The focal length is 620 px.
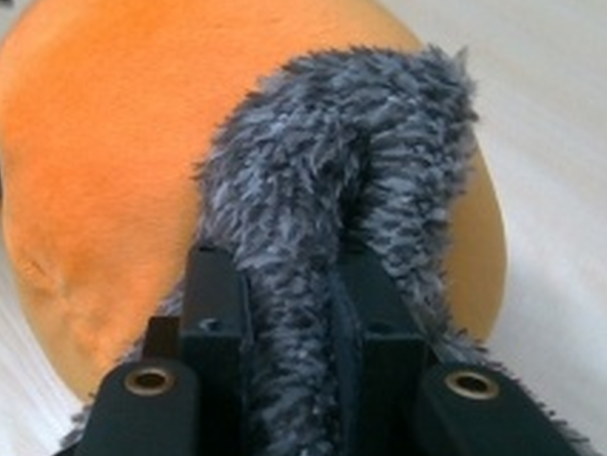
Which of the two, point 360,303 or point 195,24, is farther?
point 195,24

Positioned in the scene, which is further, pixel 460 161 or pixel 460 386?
pixel 460 161

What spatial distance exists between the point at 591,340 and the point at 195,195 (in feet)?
0.50

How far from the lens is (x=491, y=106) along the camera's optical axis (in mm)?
268

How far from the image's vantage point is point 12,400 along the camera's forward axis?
21.6 cm

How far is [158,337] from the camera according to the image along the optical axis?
8.2 centimetres

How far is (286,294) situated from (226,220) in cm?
1.6

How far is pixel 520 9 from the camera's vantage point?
0.30 m

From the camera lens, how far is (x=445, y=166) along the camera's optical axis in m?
0.11

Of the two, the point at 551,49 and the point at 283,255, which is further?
the point at 551,49

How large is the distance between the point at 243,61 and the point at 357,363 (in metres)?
0.07

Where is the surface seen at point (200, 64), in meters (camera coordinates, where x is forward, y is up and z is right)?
(0.116, 0.031, -0.020)

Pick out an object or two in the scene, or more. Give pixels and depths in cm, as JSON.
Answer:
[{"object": "grey cloth", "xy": [334, 163], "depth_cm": 9.6}, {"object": "plush", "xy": [138, 109], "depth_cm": 12.7}]

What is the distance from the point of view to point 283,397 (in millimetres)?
79

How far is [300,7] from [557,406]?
144 millimetres

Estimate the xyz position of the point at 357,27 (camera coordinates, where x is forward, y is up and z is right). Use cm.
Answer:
(12.2, 3.8, 1.0)

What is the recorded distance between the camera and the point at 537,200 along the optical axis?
0.787 ft

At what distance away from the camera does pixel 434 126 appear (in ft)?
0.35
